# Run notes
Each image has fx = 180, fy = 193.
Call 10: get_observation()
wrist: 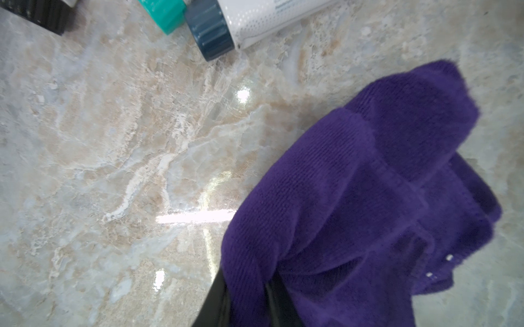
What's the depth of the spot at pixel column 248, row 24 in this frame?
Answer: 99mm
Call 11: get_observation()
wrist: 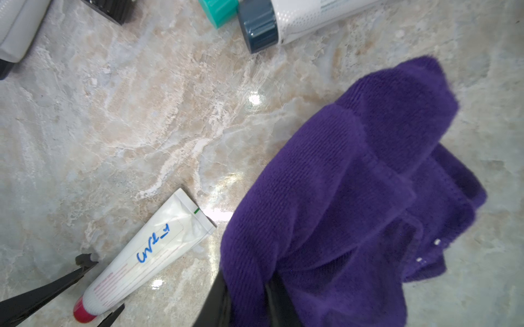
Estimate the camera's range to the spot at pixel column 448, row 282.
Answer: 155mm
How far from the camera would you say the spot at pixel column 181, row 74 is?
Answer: 150mm
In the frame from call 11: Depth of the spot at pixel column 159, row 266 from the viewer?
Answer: 188mm
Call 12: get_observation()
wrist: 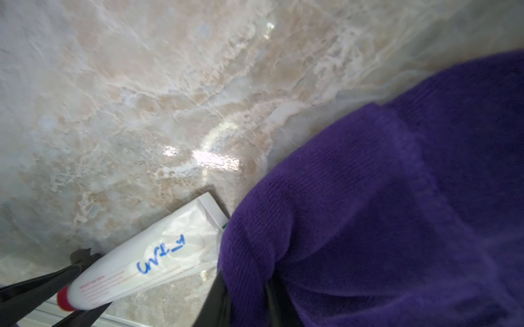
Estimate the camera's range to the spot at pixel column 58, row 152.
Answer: 119mm
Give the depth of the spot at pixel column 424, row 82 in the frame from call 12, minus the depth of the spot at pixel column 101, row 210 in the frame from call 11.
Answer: -117mm
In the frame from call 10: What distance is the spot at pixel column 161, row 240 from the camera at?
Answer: 166mm
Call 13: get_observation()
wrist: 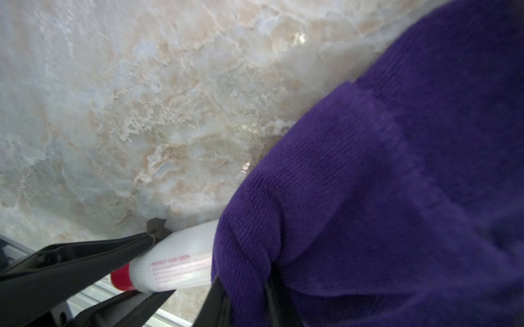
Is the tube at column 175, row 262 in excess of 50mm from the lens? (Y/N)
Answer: Y
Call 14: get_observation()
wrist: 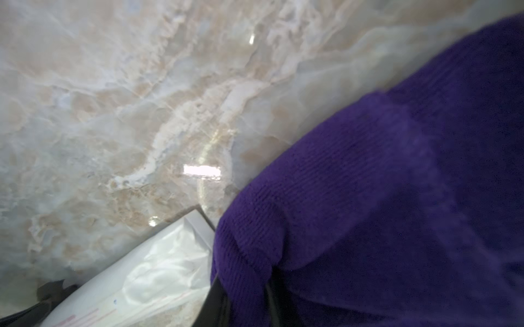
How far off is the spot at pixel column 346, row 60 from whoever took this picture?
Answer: 66mm
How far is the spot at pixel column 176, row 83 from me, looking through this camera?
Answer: 75mm
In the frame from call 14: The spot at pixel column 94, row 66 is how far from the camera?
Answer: 75mm
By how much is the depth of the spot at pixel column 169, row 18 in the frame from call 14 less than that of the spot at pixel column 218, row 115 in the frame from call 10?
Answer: 70mm
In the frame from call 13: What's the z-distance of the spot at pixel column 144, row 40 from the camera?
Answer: 92mm
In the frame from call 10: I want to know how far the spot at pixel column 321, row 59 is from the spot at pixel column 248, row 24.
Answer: 53mm
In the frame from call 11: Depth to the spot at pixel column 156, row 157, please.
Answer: 167mm
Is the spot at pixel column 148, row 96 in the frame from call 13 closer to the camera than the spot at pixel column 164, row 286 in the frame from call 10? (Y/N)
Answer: Y
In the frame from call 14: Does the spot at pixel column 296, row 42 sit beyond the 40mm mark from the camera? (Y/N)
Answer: Y
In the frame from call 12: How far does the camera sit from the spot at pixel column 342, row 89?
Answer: 79mm
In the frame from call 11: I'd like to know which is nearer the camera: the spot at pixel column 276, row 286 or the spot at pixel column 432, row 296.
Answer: The spot at pixel column 276, row 286
